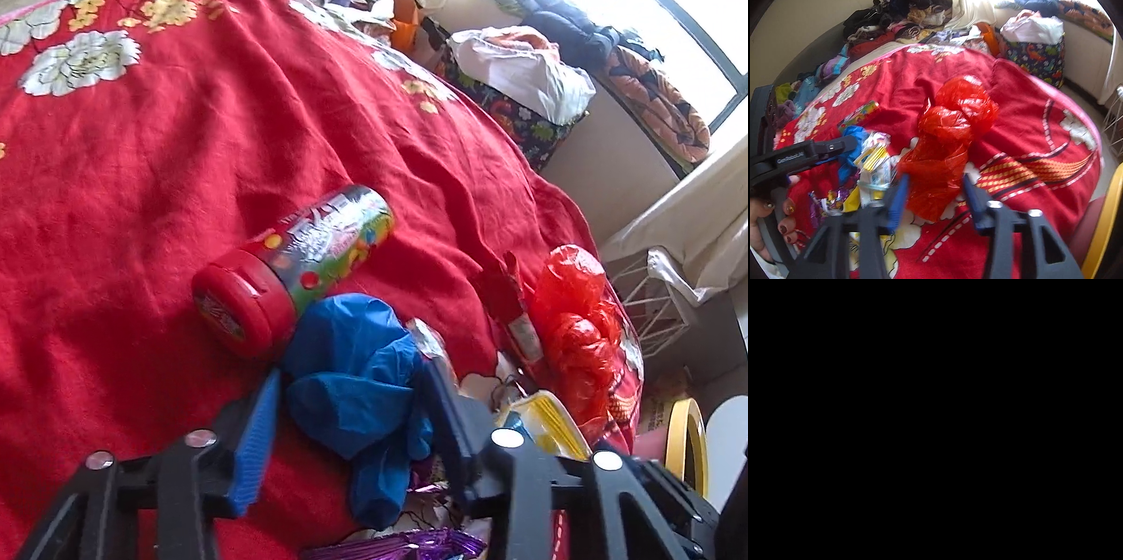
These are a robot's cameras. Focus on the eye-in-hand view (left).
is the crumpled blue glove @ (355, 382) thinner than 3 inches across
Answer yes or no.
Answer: Yes
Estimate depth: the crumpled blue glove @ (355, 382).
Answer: 4.2 inches
